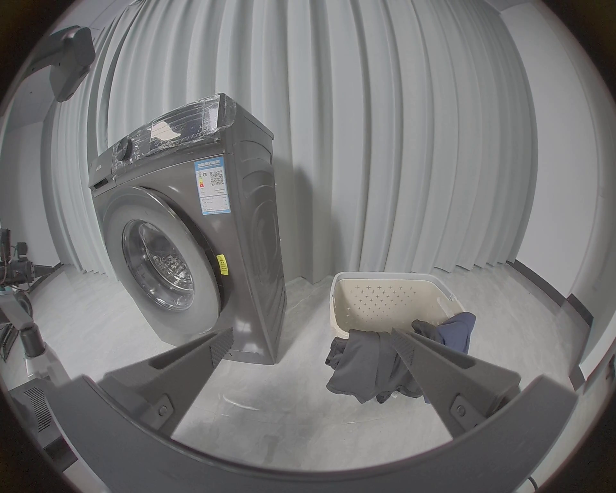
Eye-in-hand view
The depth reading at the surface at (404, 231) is 92.8 centimetres.
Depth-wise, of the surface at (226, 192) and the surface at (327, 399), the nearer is the surface at (226, 192).
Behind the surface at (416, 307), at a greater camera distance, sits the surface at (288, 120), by 16.3 centimetres.
